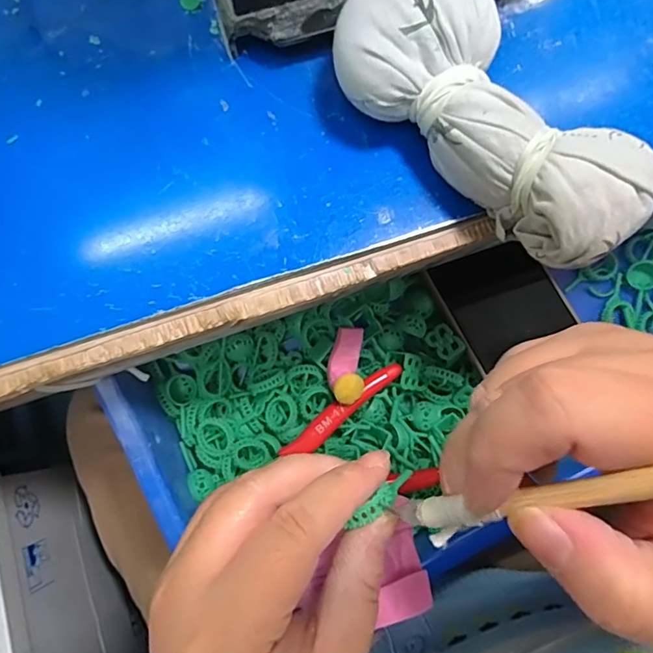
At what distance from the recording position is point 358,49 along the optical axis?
0.584 ft

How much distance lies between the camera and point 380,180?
210 millimetres

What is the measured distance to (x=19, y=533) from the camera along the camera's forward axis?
0.356m

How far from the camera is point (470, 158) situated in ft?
0.595

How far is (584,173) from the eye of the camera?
0.167 metres

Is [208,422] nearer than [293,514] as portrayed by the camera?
No

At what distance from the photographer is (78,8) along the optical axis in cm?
22.3

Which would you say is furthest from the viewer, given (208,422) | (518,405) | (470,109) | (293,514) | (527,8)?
(208,422)

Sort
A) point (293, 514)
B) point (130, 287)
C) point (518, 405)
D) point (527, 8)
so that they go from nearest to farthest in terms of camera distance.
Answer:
point (518, 405), point (293, 514), point (130, 287), point (527, 8)

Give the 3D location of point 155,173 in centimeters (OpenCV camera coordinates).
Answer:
(-7.5, -6.8, 20.9)

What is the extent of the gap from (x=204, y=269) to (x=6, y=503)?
0.281 m

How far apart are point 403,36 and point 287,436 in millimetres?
230

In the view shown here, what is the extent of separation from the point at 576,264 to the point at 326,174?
106mm

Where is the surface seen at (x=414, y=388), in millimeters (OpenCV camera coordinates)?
(57, 40, 323)

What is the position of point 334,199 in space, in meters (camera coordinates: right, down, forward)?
(0.003, -0.055, 0.207)

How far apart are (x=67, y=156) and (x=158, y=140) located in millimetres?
41

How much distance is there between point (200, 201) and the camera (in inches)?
8.15

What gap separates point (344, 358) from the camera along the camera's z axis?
0.994 feet

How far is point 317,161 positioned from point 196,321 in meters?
0.087

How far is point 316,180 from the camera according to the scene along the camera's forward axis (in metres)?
0.209

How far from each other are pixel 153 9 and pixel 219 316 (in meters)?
0.154

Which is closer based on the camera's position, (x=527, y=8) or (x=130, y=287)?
(x=130, y=287)
